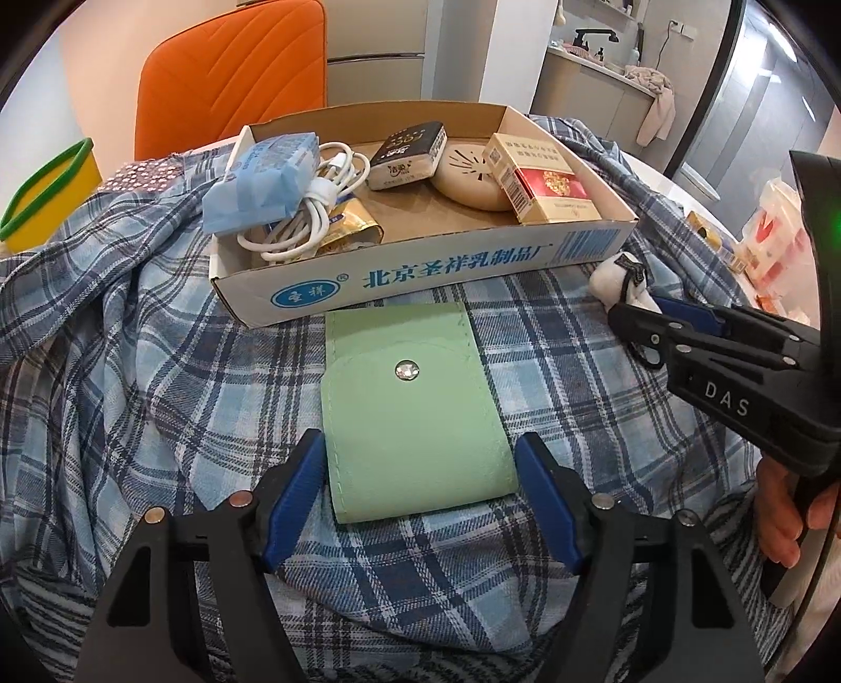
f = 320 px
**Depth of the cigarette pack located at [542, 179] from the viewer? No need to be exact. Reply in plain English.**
In this image, the depth of the cigarette pack located at [542, 179] is roughly 17 cm.

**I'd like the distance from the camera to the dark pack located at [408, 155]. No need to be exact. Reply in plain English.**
Seen from the camera, the dark pack located at [408, 155] lies at a depth of 18 cm.

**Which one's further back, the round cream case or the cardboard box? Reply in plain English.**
Comparing how far the round cream case and the cardboard box are from the camera, the farther is the round cream case.

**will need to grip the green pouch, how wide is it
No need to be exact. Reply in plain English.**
To grasp the green pouch, the gripper must open about 7 cm.

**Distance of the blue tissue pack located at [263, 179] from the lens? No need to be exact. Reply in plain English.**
From the viewpoint of this photo, the blue tissue pack located at [263, 179] is 10 cm away.

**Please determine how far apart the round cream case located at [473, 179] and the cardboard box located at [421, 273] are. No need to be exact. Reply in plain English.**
The round cream case and the cardboard box are 10 cm apart.

